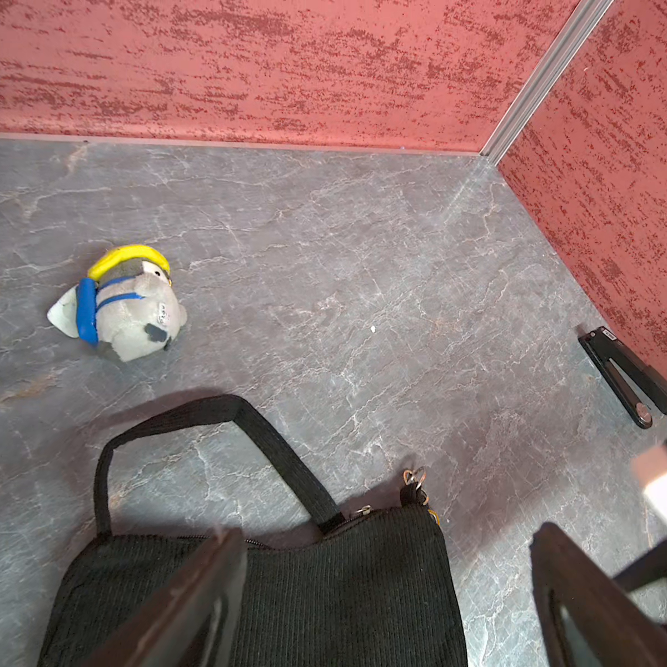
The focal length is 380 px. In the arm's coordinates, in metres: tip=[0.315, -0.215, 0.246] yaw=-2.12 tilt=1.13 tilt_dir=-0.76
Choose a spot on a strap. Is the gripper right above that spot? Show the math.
Strap: at (218, 408)
Where the gripper would land: (257, 587)
Error right in the image ≈ -0.053 m
Error up in the image ≈ 0.117 m
Image right, in the arm's axes = (cos(yaw), sin(yaw)) = (cos(-2.12), sin(-2.12)) = (-0.522, -0.853)
Image up, in the arm's axes = (-sin(yaw), cos(yaw)) = (0.853, -0.522)
Move = error right · image right + error up · image up = -0.053 · (-0.522, -0.853) + 0.117 · (0.853, -0.522) = (0.127, -0.016) m
Goal = tip + move = (0.315, -0.215) + (0.127, -0.016) = (0.442, -0.231) m
Distance to move = √(0.127² + (-0.016)²) = 0.128 m
Lined up (within 0.02 m)? 0.128 ≥ 0.02, so no
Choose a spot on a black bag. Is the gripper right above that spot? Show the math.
Black bag: at (347, 601)
Where the gripper would land: (257, 587)
Error right in the image ≈ 0.064 m
Error up in the image ≈ -0.007 m
Image right, in the arm's axes = (cos(yaw), sin(yaw)) = (cos(-2.12), sin(-2.12)) = (-0.522, -0.853)
Image up, in the arm's axes = (-sin(yaw), cos(yaw)) = (0.853, -0.522)
Move = error right · image right + error up · image up = 0.064 · (-0.522, -0.853) + (-0.007) · (0.853, -0.522) = (-0.039, -0.051) m
Goal = tip + move = (0.315, -0.215) + (-0.039, -0.051) = (0.276, -0.266) m
Distance to move = √((-0.039)² + (-0.051)²) = 0.064 m
Lined up (within 0.02 m)? 0.064 ≥ 0.02, so no
